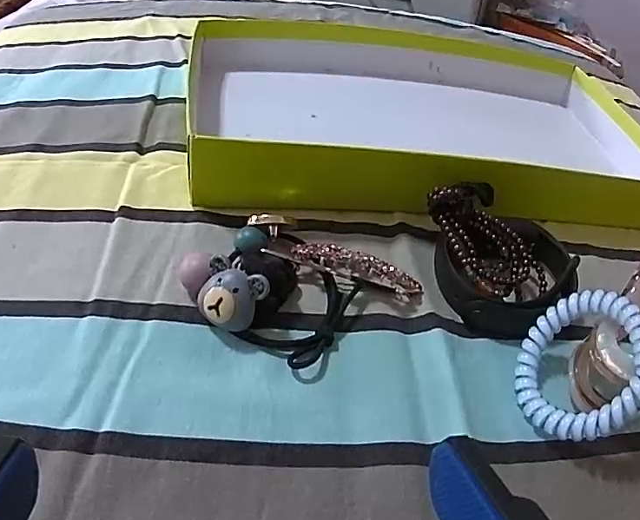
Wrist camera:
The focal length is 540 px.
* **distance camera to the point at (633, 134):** 300 mm.
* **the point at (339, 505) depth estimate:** 138 mm.
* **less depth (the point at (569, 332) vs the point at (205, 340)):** The point at (205, 340).
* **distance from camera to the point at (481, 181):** 225 mm.
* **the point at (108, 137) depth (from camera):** 250 mm.
